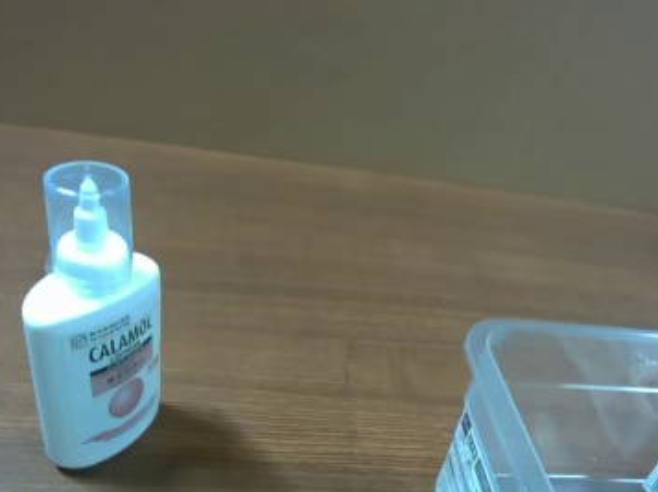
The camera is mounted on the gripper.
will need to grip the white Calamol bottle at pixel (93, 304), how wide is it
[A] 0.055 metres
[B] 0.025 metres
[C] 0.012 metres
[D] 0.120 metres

[A] 0.055 metres

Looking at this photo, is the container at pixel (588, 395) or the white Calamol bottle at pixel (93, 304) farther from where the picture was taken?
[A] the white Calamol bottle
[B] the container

[B] the container

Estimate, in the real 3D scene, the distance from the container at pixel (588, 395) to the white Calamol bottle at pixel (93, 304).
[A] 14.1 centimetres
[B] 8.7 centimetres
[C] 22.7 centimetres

[C] 22.7 centimetres

